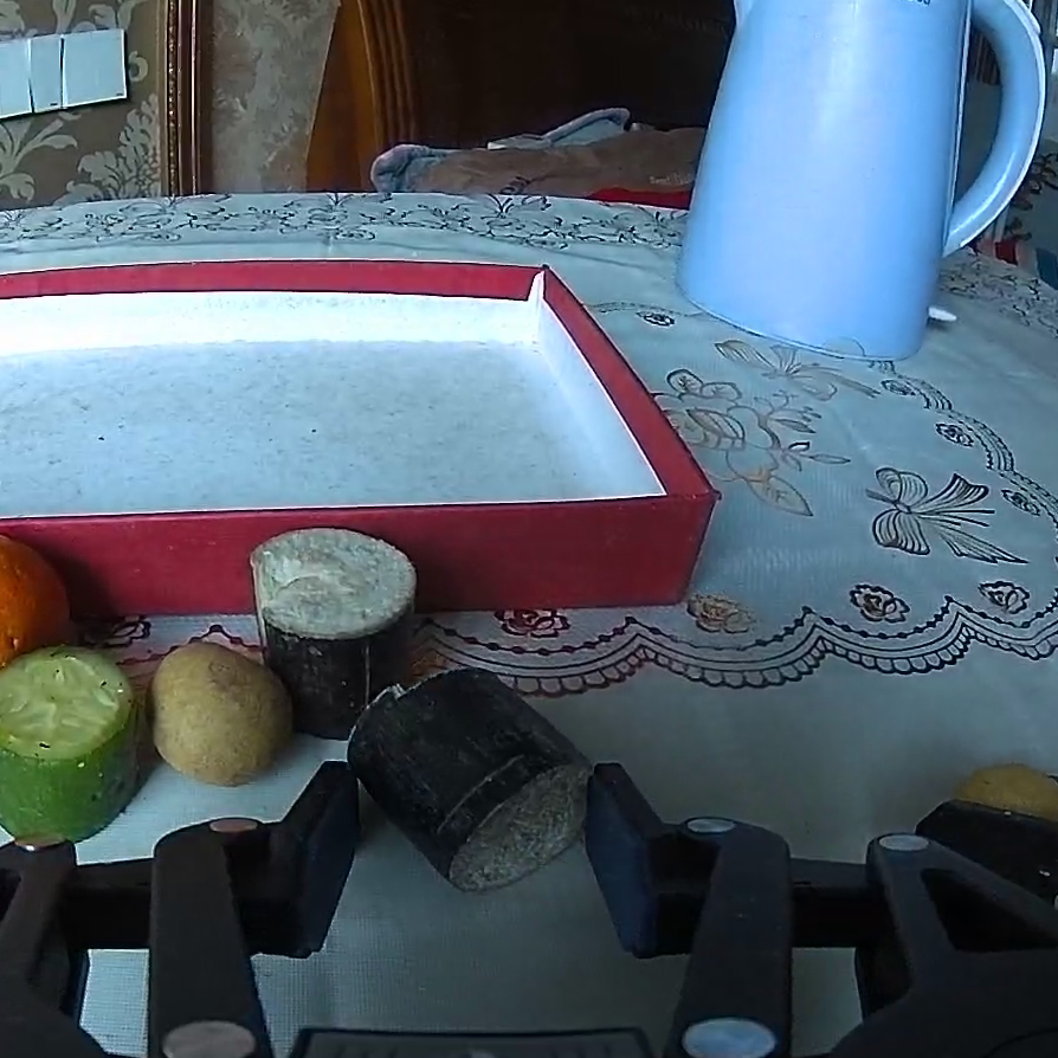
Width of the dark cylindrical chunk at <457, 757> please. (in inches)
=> 1.2 in.
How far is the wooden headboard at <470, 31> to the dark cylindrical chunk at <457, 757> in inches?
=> 54.9 in.
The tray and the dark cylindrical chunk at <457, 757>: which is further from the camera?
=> The tray.
